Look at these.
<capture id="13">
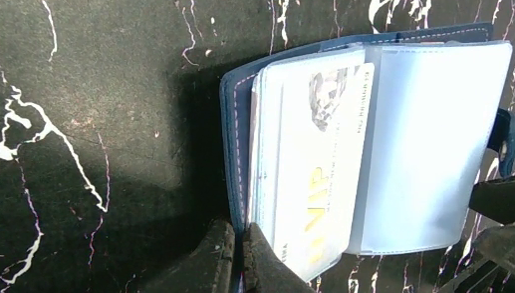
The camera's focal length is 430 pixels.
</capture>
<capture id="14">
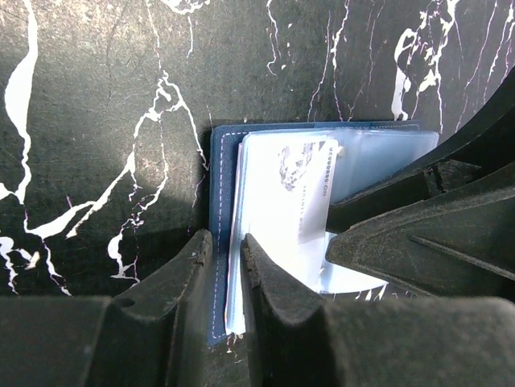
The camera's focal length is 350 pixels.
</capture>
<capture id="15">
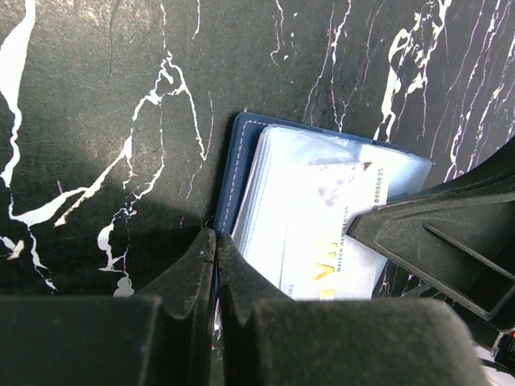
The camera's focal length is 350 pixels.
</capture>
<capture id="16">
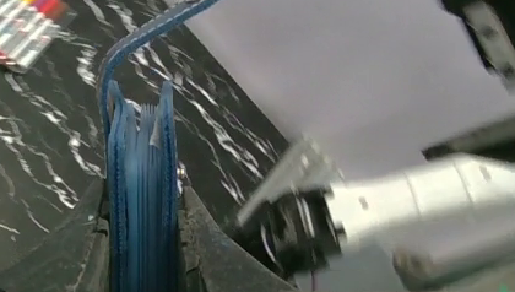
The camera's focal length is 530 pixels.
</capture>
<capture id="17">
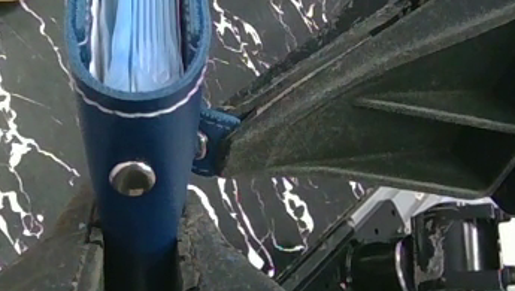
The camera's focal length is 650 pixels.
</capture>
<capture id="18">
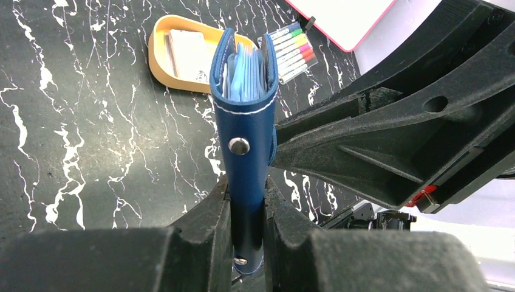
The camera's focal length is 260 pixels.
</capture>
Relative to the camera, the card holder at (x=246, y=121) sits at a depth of 8 centimeters.
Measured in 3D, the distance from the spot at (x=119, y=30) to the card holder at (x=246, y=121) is 39 centimeters.
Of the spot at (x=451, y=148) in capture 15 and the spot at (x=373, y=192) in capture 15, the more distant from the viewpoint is the spot at (x=451, y=148) in capture 15.
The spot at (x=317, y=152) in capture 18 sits 13 centimeters from the camera.
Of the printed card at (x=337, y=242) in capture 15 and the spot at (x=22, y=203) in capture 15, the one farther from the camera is the printed card at (x=337, y=242) in capture 15.
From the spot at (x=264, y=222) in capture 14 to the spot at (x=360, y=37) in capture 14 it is 11 centimeters.
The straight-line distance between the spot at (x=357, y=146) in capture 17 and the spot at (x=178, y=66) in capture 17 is 8 centimeters.
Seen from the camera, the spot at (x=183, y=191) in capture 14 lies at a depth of 14 centimeters.
